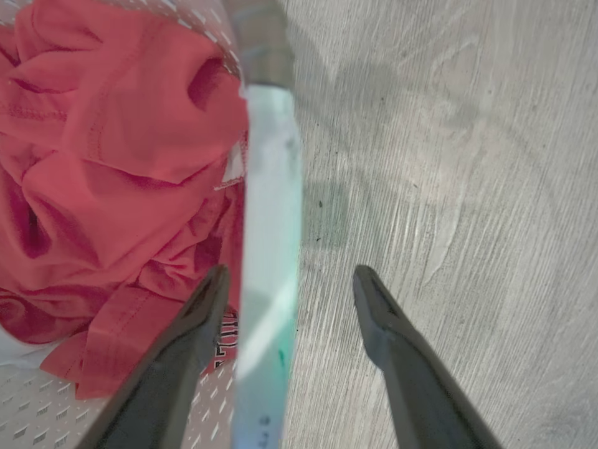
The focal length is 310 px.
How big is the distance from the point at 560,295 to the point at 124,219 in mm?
308

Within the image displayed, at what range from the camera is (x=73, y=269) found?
172mm

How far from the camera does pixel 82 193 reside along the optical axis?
152 millimetres

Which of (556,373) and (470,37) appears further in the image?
(556,373)

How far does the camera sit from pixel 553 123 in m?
0.21

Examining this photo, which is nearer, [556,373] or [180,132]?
[180,132]

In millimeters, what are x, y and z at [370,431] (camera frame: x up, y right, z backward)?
(-183, 63, -271)

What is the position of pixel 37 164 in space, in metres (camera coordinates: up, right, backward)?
(0.032, -0.138, -0.153)

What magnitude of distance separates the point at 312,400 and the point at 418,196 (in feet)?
0.64

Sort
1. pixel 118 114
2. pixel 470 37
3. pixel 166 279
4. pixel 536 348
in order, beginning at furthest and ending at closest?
pixel 536 348 → pixel 470 37 → pixel 166 279 → pixel 118 114

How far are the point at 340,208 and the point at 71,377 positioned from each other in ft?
0.70

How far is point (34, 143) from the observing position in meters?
0.15

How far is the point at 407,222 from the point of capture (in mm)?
232

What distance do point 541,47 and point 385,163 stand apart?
0.414 feet

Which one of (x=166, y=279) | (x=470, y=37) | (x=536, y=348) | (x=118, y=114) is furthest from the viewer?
(x=536, y=348)

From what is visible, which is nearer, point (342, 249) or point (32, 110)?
point (32, 110)

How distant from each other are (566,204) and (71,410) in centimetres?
36.6

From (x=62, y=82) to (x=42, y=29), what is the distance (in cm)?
3.1

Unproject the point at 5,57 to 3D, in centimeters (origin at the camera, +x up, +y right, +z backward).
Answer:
(9.6, -16.8, -16.0)

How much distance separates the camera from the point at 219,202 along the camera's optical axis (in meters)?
0.17

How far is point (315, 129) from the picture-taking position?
22.1 centimetres

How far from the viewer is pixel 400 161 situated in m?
0.22

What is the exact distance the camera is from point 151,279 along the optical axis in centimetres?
18.0
